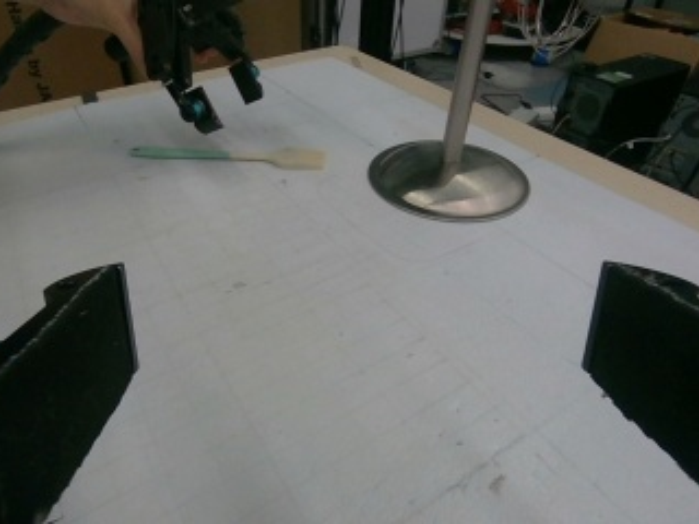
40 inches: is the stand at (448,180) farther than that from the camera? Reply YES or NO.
NO
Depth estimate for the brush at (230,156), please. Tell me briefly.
The distance between the lens and the brush at (230,156) is 18.6 inches.
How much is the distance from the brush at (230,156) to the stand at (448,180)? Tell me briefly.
As the crow flies, the brush at (230,156) to the stand at (448,180) is 8.5 inches.
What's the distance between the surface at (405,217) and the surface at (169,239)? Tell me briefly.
The surface at (169,239) lies at a distance from the surface at (405,217) of about 7.6 inches.
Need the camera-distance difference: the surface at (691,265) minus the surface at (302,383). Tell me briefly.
With the surface at (302,383) set to zero depth, the surface at (691,265) sits at 3.8 inches.
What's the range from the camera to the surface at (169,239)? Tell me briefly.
The camera is separated from the surface at (169,239) by 14.5 inches.
